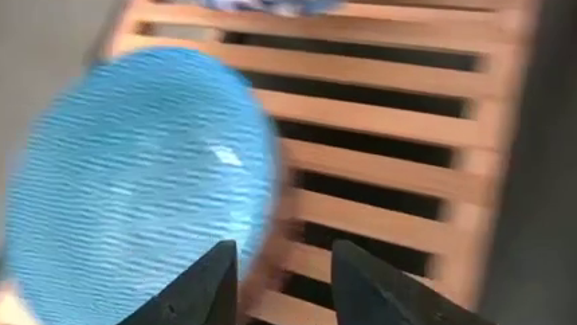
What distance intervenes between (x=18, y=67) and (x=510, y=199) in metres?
2.037

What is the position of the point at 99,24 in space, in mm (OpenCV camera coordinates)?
(-772, -563, 1729)

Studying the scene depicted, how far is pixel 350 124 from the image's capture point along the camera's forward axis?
0.773ft

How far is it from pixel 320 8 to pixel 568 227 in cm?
15.2

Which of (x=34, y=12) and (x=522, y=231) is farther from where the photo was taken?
(x=34, y=12)

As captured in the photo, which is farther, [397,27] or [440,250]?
[397,27]

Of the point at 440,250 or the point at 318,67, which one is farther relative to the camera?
the point at 318,67

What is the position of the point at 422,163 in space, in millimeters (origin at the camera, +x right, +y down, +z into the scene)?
(67, 1, 227)

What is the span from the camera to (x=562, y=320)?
0.191 metres

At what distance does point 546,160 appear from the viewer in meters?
0.215

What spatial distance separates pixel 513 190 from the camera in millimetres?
213

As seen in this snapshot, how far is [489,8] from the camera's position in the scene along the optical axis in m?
0.242

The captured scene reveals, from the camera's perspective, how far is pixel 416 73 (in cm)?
23.8

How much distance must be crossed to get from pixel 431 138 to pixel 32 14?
2129 millimetres

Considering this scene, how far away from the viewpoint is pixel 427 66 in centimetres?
23.8

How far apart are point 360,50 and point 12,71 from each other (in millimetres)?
1963

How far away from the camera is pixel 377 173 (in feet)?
0.731

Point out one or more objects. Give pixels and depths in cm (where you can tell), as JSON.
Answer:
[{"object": "slatted wooden shelf", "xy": [403, 165], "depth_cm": 22.1}, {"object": "light-blue ribbed bowl", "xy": [141, 192]}]
